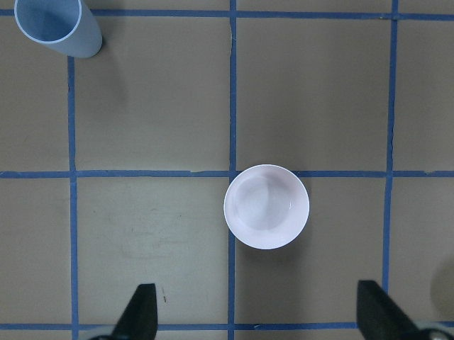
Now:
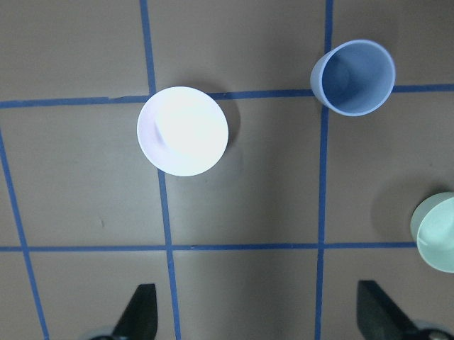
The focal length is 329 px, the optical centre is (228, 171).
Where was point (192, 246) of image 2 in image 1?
[255, 325]
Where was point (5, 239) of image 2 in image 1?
[55, 314]
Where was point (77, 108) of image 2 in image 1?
[158, 180]
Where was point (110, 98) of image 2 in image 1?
[191, 171]
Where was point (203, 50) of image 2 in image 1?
[282, 134]
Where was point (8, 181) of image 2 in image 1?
[73, 250]
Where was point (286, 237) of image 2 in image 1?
[352, 316]
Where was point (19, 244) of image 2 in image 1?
[70, 322]
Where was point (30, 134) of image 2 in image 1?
[106, 202]
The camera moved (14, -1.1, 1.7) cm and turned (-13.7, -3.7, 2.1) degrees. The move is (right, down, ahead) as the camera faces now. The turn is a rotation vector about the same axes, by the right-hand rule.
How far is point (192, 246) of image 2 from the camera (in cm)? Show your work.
Same point in image 1: (255, 325)
Lens distortion: small
With the camera's turn undone = (255, 325) rotated by (13.7, 3.7, -2.1) degrees = (278, 237)
Parallax in x = 278 - 192 = 86 px
Pixels from centre = 278 - 228 = 50 px
Depth = (focal length * move right - pixels from centre * move ahead) / parallax = (329 * 14 - 50 * 1.7) / 86 = (4606 - 85) / 86 = 4521 / 86 = 52.6 cm
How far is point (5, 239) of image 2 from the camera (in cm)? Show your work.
Same point in image 1: (55, 314)
Lens distortion: small
With the camera's turn undone = (55, 314) rotated by (13.7, 3.7, -2.1) degrees = (96, 230)
Parallax in x = 96 - 5 = 91 px
Pixels from centre = 96 - 228 = -132 px
Depth = (focal length * move right - pixels from centre * move ahead) / parallax = (329 * 14 - (-132) * 1.7) / 91 = (4606 - (-224.4)) / 91 = 4830.4 / 91 = 53.1 cm
